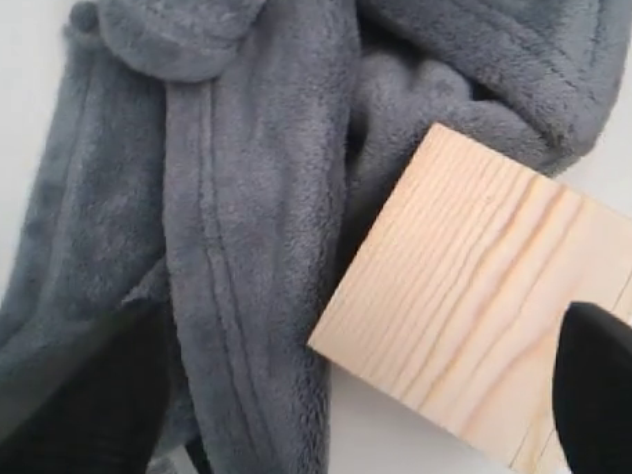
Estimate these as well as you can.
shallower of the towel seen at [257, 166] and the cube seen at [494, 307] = cube
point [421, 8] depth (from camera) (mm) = 243
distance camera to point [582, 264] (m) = 0.200
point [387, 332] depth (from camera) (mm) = 207
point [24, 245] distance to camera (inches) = 12.4
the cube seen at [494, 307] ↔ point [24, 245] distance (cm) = 21.5
